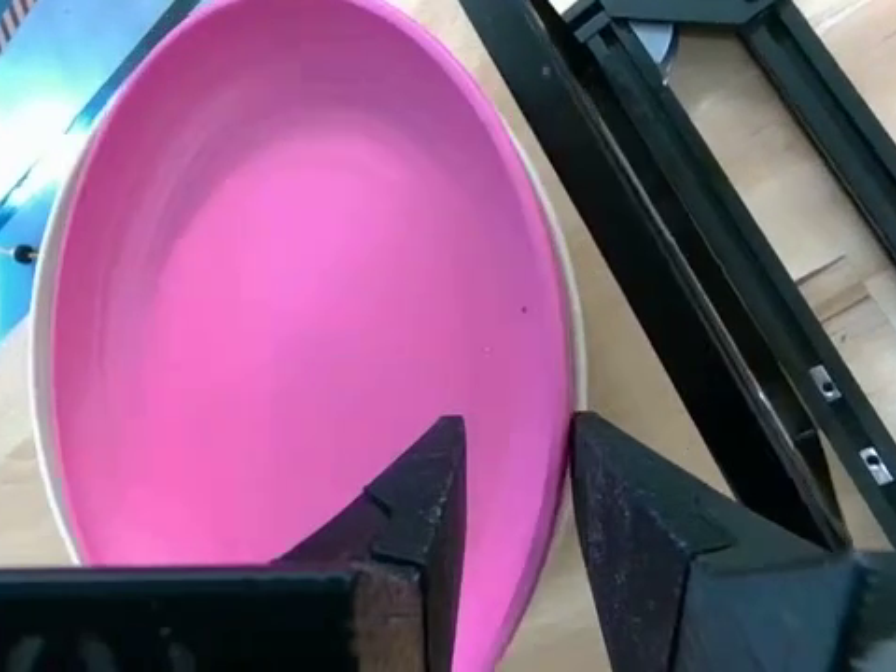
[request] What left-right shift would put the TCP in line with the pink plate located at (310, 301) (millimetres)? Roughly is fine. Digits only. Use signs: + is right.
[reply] -57
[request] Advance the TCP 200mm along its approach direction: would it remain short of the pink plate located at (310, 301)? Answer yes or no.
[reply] no
